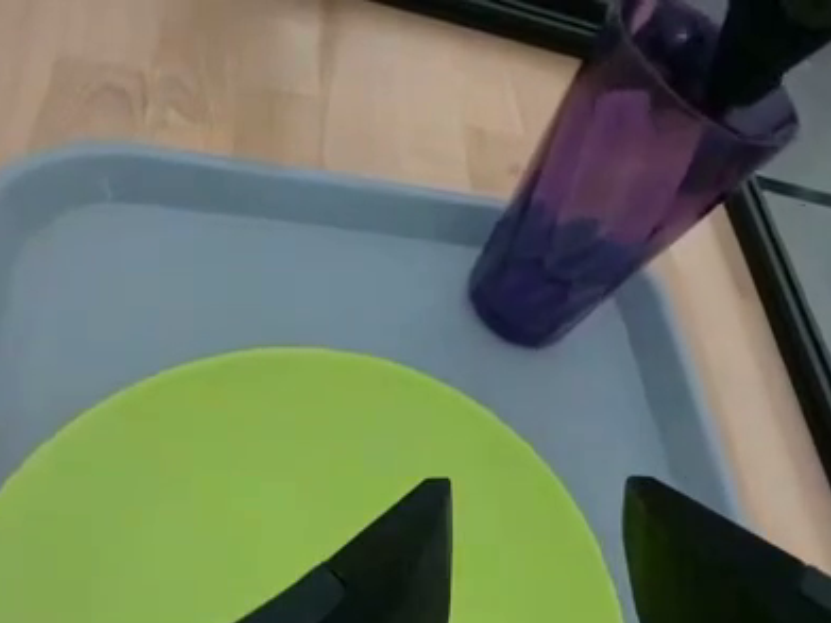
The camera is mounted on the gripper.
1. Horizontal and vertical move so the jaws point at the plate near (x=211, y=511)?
11.1 cm to the left and 8.4 cm down
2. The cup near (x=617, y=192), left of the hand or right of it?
Right
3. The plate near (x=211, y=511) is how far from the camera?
26.7 cm
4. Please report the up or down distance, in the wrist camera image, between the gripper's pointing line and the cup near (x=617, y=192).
3.2 cm up
